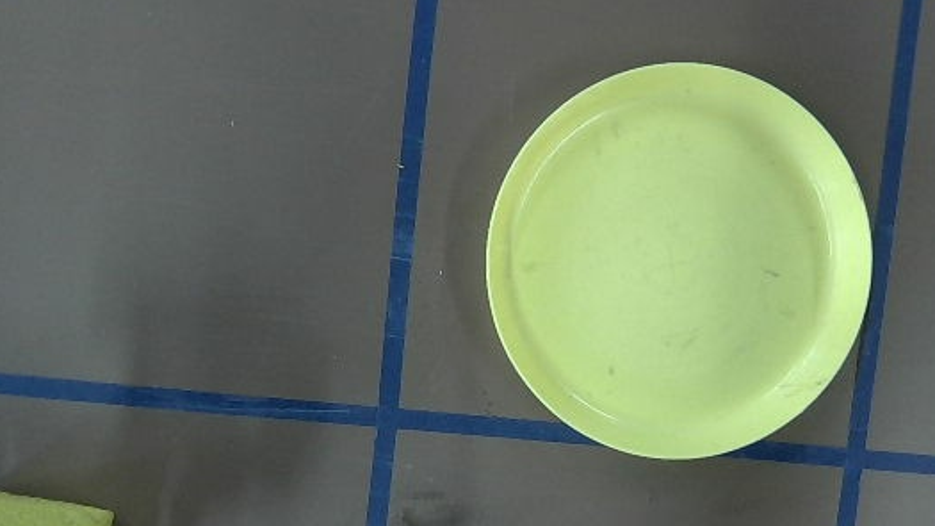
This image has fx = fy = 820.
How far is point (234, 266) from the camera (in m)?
0.39
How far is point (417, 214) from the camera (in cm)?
39.0
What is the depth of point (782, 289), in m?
0.40
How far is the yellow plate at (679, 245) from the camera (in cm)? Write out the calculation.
True size ≈ 18.5 cm
Edge pixels: (678, 63), (678, 457)
Size in the image = 457 - 63 = 394 px
Depth = focal length * true size / size in the image = 820 * 18.5 / 394 = 38.5 cm
